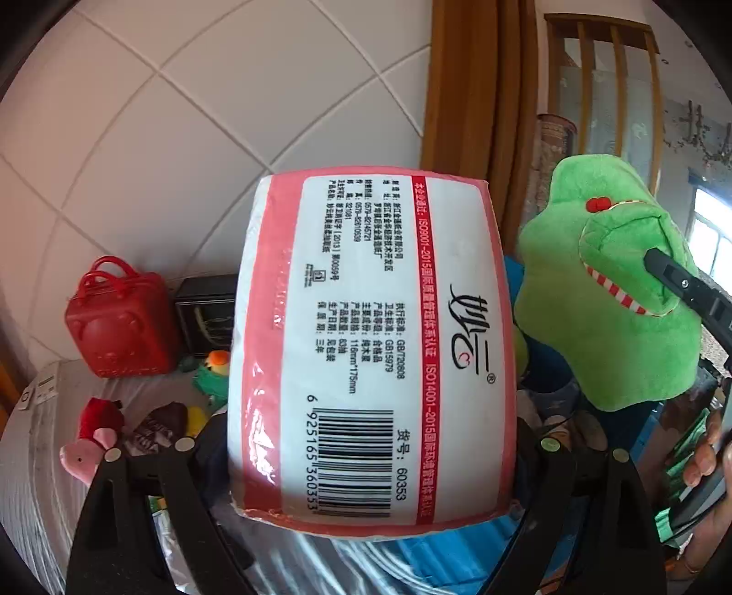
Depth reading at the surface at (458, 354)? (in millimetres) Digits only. 77
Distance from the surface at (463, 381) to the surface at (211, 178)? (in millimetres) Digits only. 689
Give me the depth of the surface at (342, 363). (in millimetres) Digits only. 77
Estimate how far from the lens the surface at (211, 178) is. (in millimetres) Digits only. 539
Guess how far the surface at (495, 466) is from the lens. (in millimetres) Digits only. 68
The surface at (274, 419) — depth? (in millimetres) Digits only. 73
